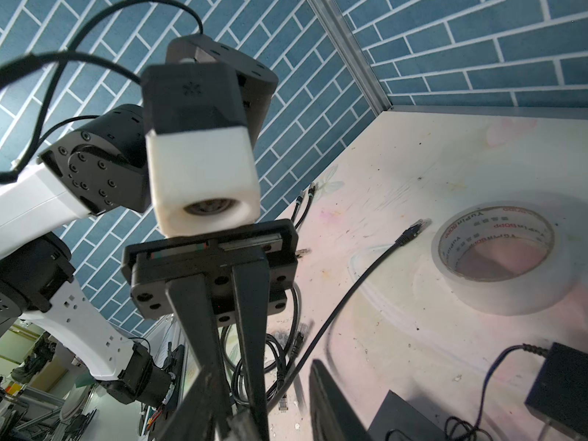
What is the lateral distance, with direction, from the gripper tips to the tape roll? A rough figure will do.
=> That's 252 millimetres right.
Forward distance along the tool axis, fingertips to the tape roll? A rough figure will do.
=> Around 152 millimetres to go.
